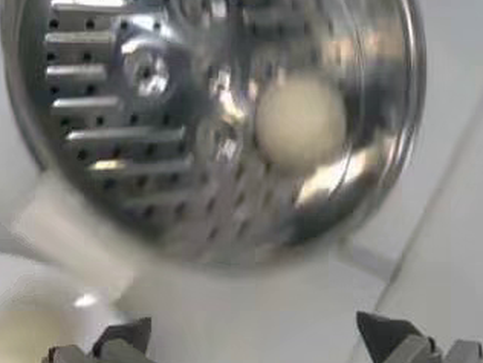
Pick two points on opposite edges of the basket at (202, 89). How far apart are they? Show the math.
Physical size ≈ 28.4 cm
Edges: (12, 107), (422, 107)
Size in the image = 422 − 12 = 410 px
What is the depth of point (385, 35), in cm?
40.3
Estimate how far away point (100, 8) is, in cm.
36.4
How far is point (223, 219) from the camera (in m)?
0.399
